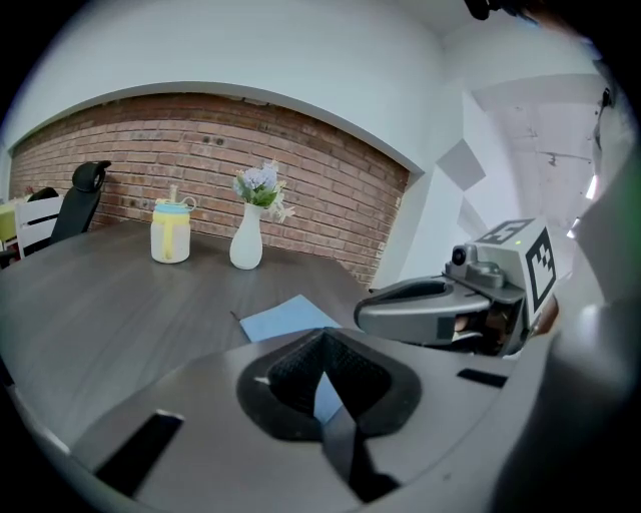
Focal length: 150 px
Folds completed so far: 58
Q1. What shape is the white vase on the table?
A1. It is rounded and wide at the base, narrowing towards the neck.

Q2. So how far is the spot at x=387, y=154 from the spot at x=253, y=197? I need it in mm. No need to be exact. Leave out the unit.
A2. 766

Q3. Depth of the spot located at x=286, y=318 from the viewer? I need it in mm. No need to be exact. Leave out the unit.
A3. 296

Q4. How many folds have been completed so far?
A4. 58 folds

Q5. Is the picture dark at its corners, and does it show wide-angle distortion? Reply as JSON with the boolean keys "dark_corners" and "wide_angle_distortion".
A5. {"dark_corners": true, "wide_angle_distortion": true}

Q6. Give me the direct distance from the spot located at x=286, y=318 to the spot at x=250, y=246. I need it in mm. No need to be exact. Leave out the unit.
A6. 258

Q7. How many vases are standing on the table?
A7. There is one vase on the table.

